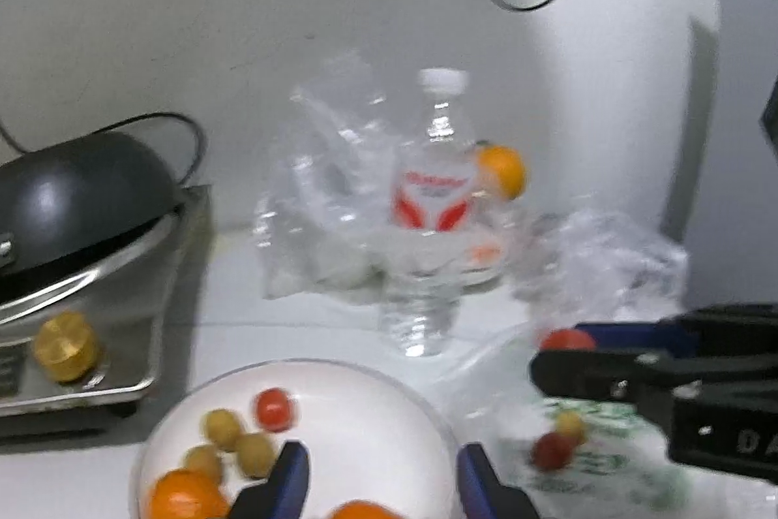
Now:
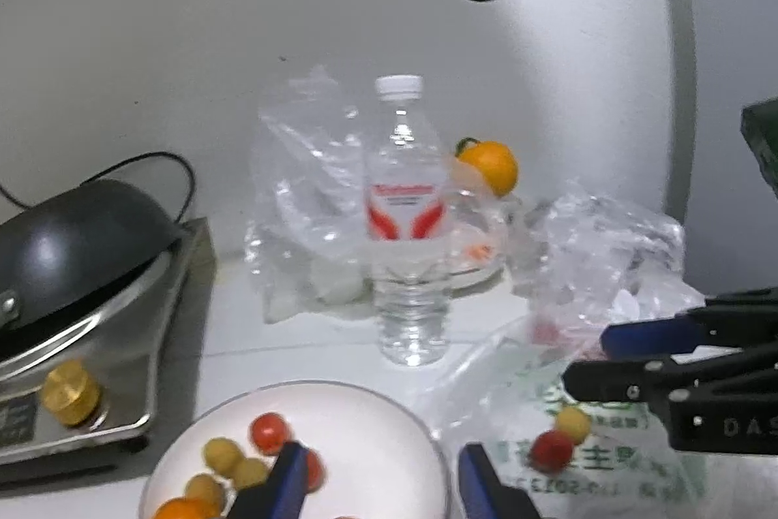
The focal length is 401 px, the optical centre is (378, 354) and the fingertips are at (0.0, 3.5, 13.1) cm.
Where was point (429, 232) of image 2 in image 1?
[454, 226]
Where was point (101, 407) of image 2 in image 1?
[99, 366]
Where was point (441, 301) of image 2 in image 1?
[453, 296]
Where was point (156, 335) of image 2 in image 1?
[162, 297]
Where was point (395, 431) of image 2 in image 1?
[402, 419]
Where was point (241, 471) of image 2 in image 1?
[243, 446]
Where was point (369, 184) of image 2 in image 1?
[401, 171]
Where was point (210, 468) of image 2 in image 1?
[209, 440]
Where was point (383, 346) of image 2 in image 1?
[389, 334]
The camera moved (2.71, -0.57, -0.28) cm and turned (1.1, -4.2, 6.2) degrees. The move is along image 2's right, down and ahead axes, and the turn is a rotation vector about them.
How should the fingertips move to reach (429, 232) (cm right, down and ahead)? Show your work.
Same point in image 1: (454, 226)
Lens distortion: small
Corrected for the turn = (454, 226) rotated by (-1.1, 4.2, -6.2) degrees = (470, 223)
Parallax in x = 470 - 429 = 41 px
Pixels from centre = 470 - 378 = 92 px
Depth = (focal length · move right - pixels from centre · move ahead) / parallax = (401 · 2.71 - 92 · (-0.28)) / 41 = (1086.71 - (-25.76)) / 41 = 1112.47 / 41 = 27.1 cm
Right of the camera ≈ 3.6 cm
Down from the camera ≈ -8.5 cm
From the fingertips = (right, down, depth) - fingertips = (3.6, -8.5, 27.1) - (0.0, 3.5, 13.1) = (3.6, -12.0, 14.0) cm
Between the fingers? no
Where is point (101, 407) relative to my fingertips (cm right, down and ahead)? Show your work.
Same point in image 1: (99, 366)
Lens distortion: too large to triangulate
Estimated depth ≈ 20.6 cm
Right of the camera ≈ -17.4 cm
Down from the camera ≈ 3.3 cm
From the fingertips = (right, down, depth) - fingertips = (-17.4, 3.3, 20.6) - (0.0, 3.5, 13.1) = (-17.4, -0.2, 7.5) cm
Between the fingers? no
